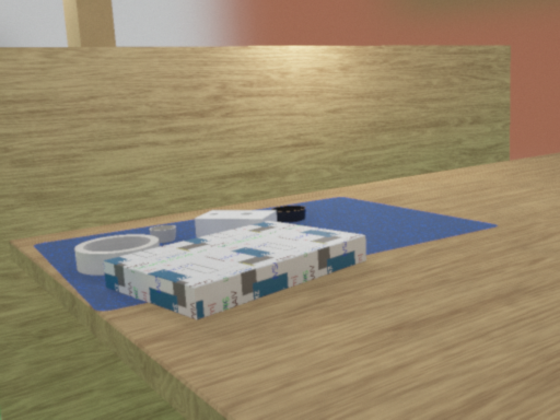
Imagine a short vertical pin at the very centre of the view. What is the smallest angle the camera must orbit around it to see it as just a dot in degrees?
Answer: 80
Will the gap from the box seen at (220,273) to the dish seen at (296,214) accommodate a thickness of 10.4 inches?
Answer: nope
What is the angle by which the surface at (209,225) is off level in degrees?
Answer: 90
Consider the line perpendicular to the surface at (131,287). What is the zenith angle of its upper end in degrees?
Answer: 90
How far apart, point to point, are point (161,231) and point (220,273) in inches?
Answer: 11.2
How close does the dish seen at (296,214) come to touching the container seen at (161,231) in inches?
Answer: 6.0
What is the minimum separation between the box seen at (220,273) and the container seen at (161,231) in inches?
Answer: 4.7
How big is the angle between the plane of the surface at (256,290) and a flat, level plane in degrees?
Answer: 90
